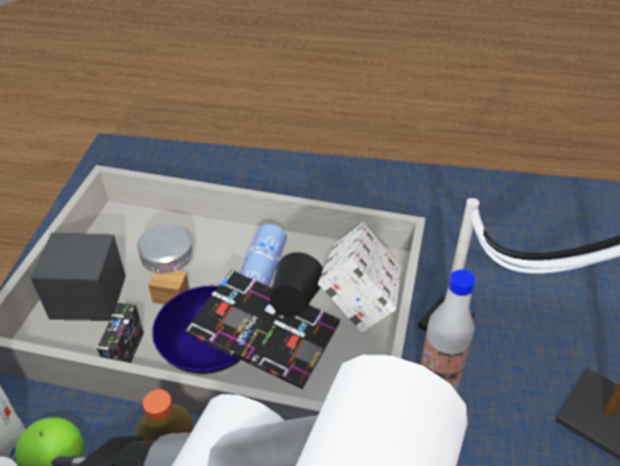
Q1. Checking: how far is the can at [265, 253] from my camera right now, in centimeters? Just the number.
A1. 109.2

Q2. From where this photo was taken, how far away is the box at [79, 277], in centimeters? Just the number.
A2. 99.0

Q3. Camera distance of the spot at [231, 216], in centimeters? Just the number.
A3. 121.3

Q4. Tell me how far into the scene the spot at [263, 429] sits, measured from the camera. [centimeters] Just the number.
A4. 52.8

